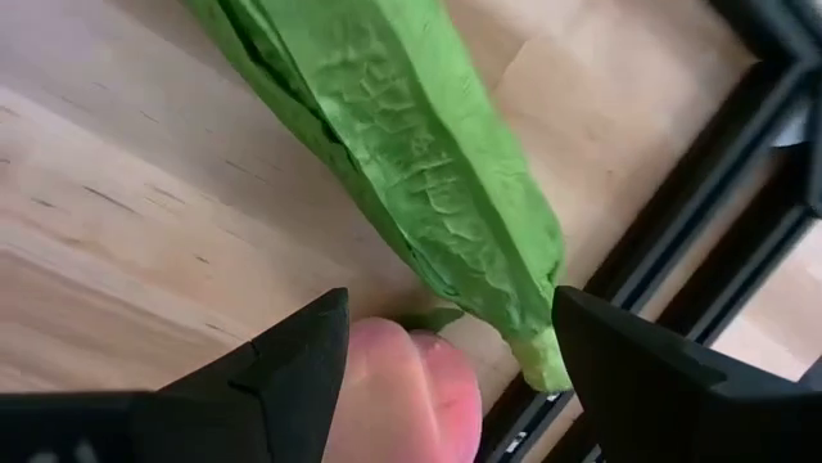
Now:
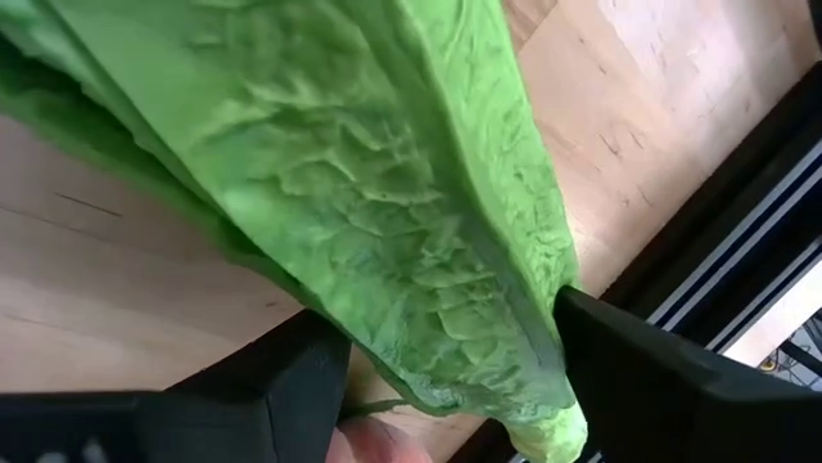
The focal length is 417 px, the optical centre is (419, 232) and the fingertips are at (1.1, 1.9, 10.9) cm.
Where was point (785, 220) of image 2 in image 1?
[753, 187]
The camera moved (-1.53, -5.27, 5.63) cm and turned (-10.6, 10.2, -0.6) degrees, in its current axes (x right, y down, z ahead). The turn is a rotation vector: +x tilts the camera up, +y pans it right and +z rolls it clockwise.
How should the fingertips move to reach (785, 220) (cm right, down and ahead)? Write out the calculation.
In image 1: (753, 187)
Lens distortion: small
Without the rotation = (753, 187) rotated by (10.6, -10.2, 0.6) degrees = (655, 119)
Disparity in x = 655 - 785 = -130 px
Pixels from centre = 655 - 419 = 236 px
Depth = (focal length · move right - pixels from centre · move ahead) / disparity = (417 · (-1.53) - 236 · 5.63) / (-130) = (-638.01 - 1328.68) / (-130) = -1966.69 / (-130) = 15.1 cm
Right of the camera ≈ 13.5 cm
Down from the camera ≈ -0.4 cm
Offset = (right, down, depth) - fingertips = (13.5, -0.4, 15.1) - (1.1, 1.9, 10.9) = (12.4, -2.3, 4.2) cm
If I closed now, would that point be between the fingertips? no
